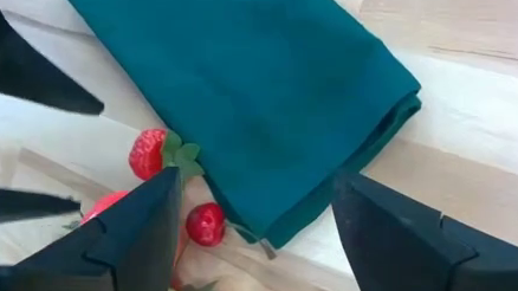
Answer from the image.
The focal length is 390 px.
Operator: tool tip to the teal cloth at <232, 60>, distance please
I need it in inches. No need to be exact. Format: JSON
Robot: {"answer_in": 5}
